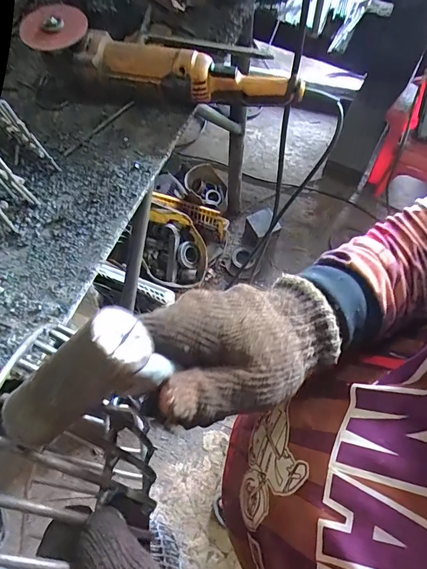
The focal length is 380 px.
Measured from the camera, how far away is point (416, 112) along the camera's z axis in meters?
1.370

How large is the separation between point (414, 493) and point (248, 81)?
505 millimetres

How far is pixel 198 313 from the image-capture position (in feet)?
0.707

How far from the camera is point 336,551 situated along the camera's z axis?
0.727 ft

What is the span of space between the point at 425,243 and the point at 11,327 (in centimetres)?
42.0

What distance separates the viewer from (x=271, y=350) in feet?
0.709

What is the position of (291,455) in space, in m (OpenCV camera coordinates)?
(0.056, 0.122, 0.270)

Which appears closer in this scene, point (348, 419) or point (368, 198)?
point (348, 419)

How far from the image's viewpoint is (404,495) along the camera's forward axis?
0.686 feet

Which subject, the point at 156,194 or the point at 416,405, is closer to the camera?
the point at 416,405

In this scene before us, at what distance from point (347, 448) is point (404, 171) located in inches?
54.34

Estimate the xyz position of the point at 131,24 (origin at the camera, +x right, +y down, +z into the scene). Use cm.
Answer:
(-12.9, -41.0, 61.4)

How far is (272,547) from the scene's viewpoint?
0.253 metres

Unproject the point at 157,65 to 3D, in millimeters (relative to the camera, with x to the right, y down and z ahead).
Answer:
(-75, -291, 516)

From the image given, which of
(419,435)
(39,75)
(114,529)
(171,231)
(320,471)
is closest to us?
(114,529)

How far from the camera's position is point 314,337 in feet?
0.803

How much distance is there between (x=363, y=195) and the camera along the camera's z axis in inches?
58.79

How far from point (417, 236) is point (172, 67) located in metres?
0.391

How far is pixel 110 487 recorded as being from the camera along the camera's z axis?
0.209m

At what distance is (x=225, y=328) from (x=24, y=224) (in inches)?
15.01

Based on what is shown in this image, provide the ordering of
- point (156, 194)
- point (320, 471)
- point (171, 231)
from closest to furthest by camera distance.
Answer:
point (320, 471)
point (171, 231)
point (156, 194)

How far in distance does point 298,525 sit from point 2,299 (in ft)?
1.260

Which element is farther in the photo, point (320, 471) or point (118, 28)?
point (118, 28)
